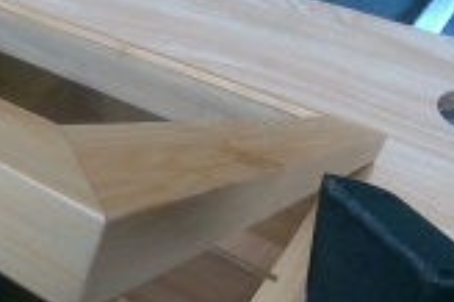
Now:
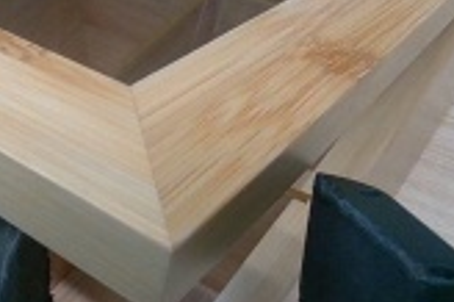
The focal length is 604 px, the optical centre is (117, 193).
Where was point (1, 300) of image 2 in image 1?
on the gripper
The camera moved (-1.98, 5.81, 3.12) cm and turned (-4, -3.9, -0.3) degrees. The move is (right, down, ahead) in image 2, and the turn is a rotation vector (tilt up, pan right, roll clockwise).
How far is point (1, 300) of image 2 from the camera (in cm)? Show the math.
Match in image 1: it moves with the camera, so can't triangulate
Estimated depth ≈ 7.2 cm
